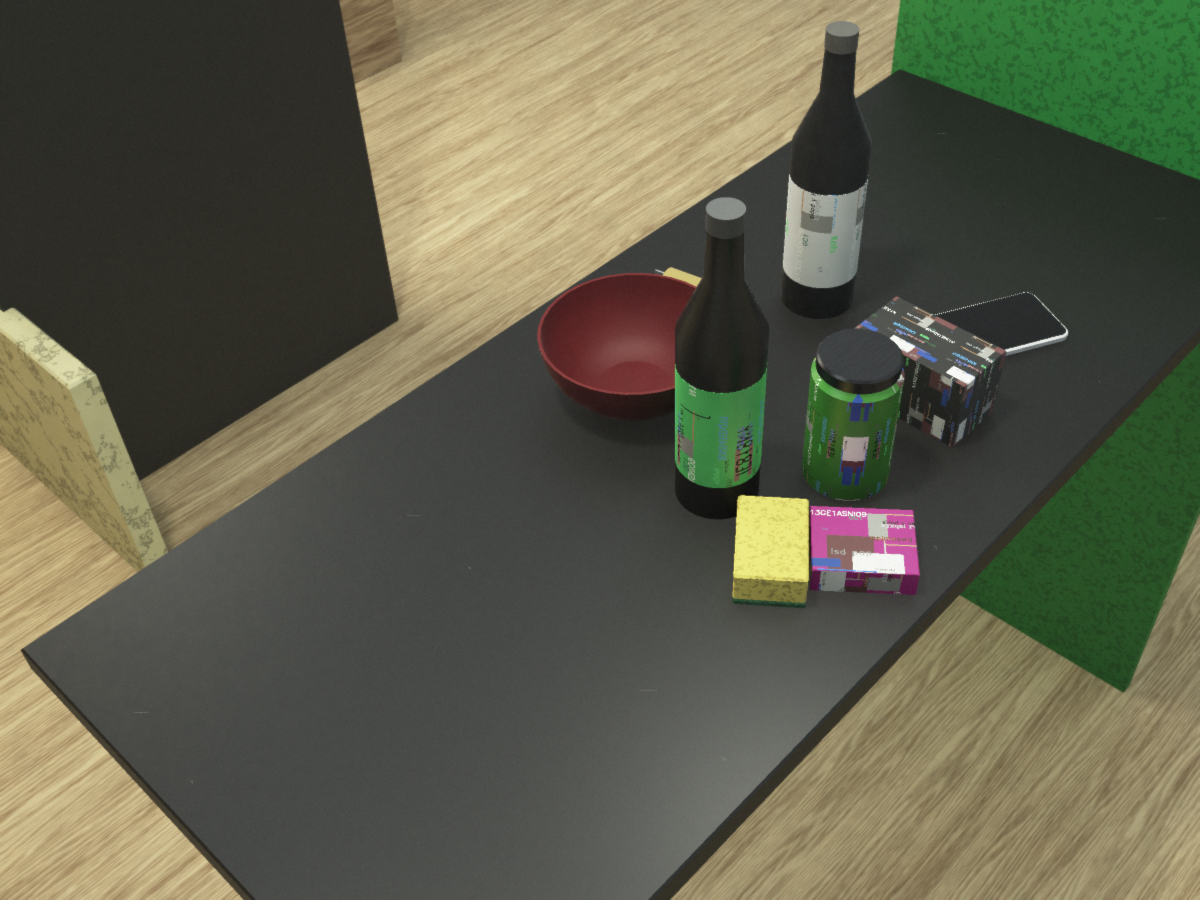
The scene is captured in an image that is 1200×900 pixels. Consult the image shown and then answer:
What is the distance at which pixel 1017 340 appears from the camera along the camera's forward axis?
130.9 centimetres

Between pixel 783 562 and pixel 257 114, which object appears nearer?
pixel 783 562

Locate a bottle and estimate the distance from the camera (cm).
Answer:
(827,188), 125.0 cm

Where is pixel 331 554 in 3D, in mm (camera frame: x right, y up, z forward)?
(-236, -92, 1151)

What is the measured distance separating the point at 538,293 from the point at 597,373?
1585 millimetres

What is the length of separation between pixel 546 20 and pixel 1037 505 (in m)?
2.961

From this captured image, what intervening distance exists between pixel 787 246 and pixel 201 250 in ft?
4.472

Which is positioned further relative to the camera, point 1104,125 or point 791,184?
point 1104,125

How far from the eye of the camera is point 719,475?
1124 millimetres

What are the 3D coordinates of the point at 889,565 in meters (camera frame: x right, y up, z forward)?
(0.239, -0.095, 1.082)

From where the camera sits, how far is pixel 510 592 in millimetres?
1112

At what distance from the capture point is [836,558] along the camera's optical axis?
1.090 m

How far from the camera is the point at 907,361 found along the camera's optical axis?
1.198 m

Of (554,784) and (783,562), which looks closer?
(554,784)

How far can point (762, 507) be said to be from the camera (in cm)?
112.1

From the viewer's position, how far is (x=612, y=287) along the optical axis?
4.302 ft

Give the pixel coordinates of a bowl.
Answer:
(616, 343)

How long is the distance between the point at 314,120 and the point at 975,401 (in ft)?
5.161

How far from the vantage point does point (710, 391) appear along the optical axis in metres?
1.059
